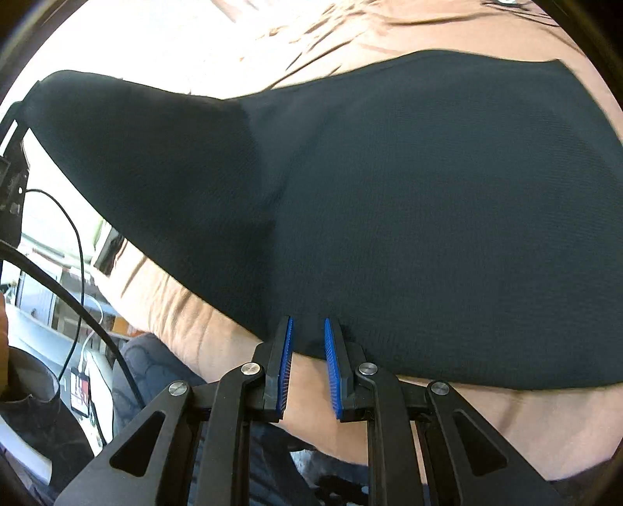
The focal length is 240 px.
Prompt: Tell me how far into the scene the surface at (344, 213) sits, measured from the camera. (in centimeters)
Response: 16.4 centimeters

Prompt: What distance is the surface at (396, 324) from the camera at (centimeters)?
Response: 12.3 centimeters

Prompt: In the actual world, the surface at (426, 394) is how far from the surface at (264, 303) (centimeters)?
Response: 12.2 centimeters

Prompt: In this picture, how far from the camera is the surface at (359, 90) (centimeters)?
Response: 21.1 centimeters

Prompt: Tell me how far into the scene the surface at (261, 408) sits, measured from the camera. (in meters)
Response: 0.064 meters

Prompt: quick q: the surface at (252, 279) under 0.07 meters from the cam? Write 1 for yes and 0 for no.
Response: 0

